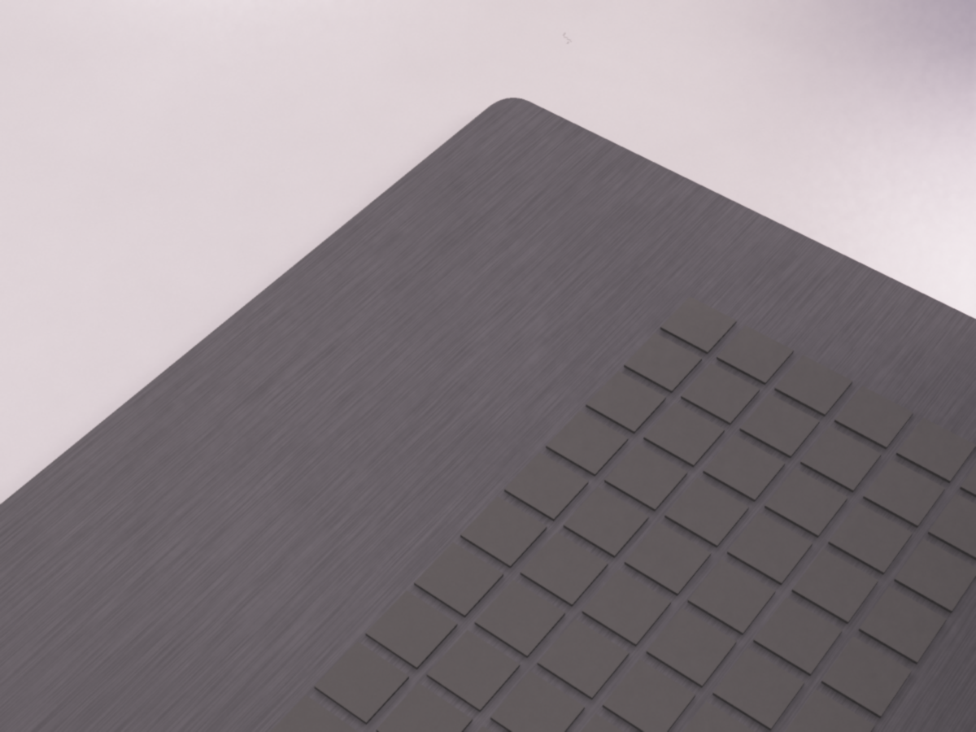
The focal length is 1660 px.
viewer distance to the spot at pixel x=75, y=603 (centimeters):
41.0
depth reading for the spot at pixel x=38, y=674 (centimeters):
39.6
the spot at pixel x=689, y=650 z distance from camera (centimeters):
40.5
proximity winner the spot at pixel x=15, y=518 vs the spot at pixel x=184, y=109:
spot at pixel x=15, y=518
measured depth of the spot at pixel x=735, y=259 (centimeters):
50.2
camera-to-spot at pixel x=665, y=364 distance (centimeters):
47.0
